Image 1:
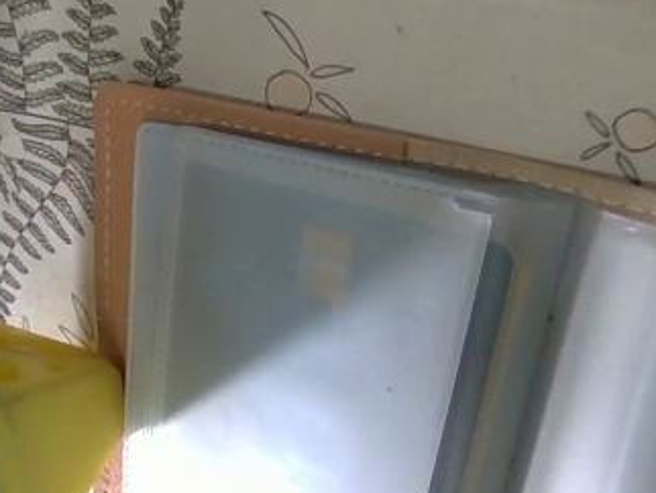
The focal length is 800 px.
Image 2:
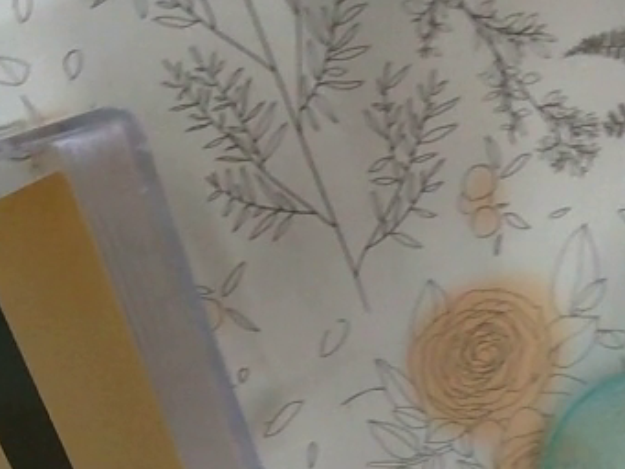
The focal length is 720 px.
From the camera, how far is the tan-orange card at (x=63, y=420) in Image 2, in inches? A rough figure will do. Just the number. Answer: 4
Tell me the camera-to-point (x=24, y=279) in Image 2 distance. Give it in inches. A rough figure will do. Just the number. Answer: 4
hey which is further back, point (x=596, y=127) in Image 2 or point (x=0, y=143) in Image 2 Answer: point (x=596, y=127) in Image 2
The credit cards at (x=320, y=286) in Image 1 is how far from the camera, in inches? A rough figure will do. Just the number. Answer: 5
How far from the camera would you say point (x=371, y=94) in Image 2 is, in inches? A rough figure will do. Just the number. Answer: 7
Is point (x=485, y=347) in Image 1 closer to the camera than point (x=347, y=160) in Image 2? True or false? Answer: True
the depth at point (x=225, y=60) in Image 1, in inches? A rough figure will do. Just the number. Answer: 5
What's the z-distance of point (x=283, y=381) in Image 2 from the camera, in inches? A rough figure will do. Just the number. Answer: 7
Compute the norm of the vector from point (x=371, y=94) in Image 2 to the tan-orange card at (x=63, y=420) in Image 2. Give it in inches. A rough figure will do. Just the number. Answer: 4
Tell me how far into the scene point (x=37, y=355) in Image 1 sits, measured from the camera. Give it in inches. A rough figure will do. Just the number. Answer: 6
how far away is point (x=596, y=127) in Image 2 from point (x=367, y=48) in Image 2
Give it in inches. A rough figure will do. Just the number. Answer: 3
